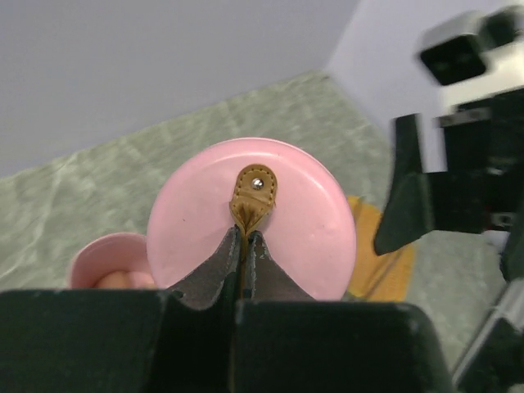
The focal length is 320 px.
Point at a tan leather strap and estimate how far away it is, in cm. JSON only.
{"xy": [251, 204], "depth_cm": 14.3}
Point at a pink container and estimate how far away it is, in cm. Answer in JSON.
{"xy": [119, 251], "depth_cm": 40.1}
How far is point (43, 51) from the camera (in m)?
0.418
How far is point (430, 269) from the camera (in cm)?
66.1
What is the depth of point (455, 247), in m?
0.712
